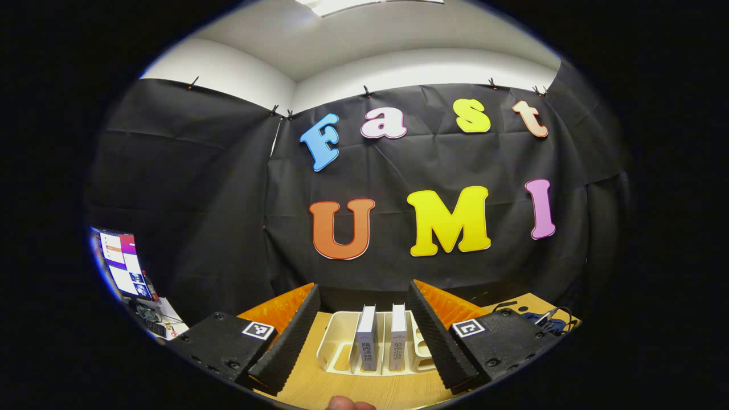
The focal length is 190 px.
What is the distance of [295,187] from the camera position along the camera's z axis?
32.09 inches

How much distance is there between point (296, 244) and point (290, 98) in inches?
71.88

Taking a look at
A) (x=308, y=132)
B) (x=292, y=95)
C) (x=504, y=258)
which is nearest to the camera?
(x=504, y=258)

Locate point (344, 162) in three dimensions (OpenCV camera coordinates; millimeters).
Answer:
(-89, -237, 798)

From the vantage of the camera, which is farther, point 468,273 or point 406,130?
point 406,130

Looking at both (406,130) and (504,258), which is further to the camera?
(406,130)

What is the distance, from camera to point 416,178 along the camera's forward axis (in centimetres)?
70.0

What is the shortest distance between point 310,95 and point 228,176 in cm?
142.1

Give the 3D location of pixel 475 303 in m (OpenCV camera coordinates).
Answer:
(0.489, 0.473, 0.571)

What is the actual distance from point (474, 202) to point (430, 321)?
2.192 feet

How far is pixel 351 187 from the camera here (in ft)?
2.524

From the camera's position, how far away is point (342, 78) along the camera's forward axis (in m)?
1.403

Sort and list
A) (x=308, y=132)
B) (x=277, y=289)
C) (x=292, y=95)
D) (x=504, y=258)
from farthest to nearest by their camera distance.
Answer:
(x=292, y=95), (x=308, y=132), (x=277, y=289), (x=504, y=258)

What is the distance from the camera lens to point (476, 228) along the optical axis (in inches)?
23.65

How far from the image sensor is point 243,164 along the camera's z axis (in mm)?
713

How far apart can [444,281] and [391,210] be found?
0.391m

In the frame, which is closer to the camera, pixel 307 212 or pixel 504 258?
pixel 504 258

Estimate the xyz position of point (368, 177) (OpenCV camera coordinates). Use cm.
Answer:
(1.8, -14.4, 76.0)

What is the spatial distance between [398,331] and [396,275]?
384 millimetres

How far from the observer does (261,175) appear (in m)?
0.801

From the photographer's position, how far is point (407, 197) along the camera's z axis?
0.696 meters

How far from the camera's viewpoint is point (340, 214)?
759 millimetres

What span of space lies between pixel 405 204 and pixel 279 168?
0.638 m
